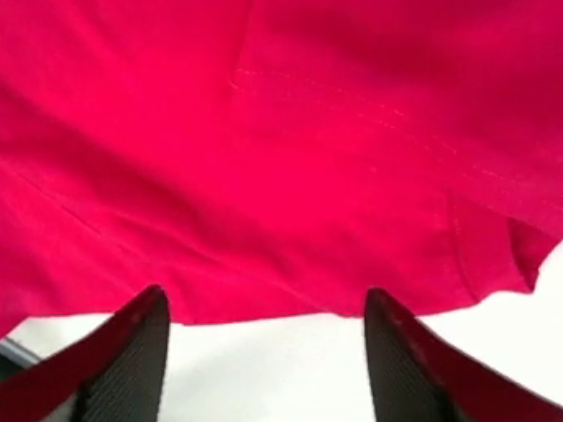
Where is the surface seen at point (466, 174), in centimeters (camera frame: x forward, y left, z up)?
(21.4, -6.2, 1.2)

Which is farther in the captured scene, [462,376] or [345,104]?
[345,104]

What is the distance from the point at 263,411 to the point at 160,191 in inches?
6.25

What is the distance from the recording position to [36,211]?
24.4 centimetres

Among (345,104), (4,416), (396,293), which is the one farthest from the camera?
(396,293)

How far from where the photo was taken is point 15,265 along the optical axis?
266mm

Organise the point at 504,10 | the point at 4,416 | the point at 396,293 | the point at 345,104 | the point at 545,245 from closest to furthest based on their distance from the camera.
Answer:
the point at 4,416
the point at 504,10
the point at 345,104
the point at 545,245
the point at 396,293

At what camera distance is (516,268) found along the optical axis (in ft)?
0.770

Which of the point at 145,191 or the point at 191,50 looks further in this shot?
the point at 145,191

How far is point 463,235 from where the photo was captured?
230mm

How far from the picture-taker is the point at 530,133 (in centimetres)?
20.1

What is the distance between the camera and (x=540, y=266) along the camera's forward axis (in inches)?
9.81

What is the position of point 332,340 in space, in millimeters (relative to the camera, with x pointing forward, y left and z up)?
(292, -23, -59)

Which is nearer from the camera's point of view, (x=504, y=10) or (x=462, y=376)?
(x=462, y=376)

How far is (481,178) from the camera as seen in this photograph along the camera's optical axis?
215 millimetres

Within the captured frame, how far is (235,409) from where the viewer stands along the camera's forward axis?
34.0cm

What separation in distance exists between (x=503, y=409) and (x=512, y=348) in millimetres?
226

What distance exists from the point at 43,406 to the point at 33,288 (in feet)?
0.699

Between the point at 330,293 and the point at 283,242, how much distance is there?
32 mm

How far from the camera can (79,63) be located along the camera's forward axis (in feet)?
0.654

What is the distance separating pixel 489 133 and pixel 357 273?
0.076m

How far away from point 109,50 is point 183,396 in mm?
201

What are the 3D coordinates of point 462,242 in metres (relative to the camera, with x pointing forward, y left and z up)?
(0.232, -0.065, -0.011)
